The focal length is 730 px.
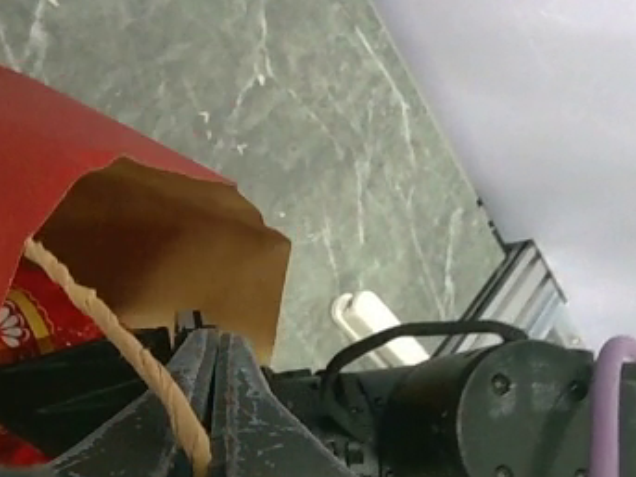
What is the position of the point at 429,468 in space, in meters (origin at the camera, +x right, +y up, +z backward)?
(0.035, -0.074, -0.235)

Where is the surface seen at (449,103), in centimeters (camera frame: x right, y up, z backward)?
(14.7, 15.2, -84.0)

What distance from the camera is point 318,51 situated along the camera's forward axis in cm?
70.8

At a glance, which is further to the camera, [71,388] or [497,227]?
[497,227]

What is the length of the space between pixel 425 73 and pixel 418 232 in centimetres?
19.1

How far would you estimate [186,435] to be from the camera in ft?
0.298

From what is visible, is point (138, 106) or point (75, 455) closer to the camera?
point (75, 455)

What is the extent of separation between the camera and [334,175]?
2.265ft

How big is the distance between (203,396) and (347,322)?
543 millimetres

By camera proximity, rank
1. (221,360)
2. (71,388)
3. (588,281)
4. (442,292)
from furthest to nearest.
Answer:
1. (588,281)
2. (442,292)
3. (71,388)
4. (221,360)

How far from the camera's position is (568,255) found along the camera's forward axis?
881 millimetres

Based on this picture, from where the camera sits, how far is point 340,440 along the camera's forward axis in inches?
10.80

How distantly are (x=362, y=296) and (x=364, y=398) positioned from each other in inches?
13.76

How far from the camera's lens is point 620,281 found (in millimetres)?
862

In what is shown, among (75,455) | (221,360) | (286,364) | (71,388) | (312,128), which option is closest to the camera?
(75,455)

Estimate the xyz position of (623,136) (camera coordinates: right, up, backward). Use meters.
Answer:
(0.307, 0.102, -0.763)

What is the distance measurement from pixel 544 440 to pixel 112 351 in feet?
0.550

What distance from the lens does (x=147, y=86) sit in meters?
0.566

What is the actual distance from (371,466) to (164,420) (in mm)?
192

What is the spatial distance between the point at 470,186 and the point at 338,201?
8.37 inches

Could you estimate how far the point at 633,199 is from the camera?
79.8 cm

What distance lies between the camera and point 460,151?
85.2 cm

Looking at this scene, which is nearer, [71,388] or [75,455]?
[75,455]
